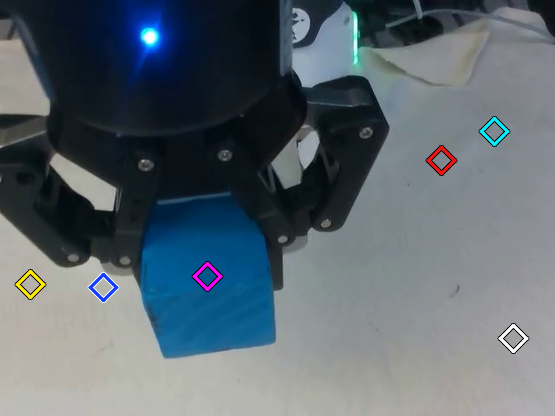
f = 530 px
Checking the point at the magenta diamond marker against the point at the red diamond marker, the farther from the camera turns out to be the point at the red diamond marker.
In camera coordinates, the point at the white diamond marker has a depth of 17 in.
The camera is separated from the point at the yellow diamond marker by 19 in.
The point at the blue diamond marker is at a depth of 19 in.
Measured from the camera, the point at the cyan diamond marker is 23 in away.
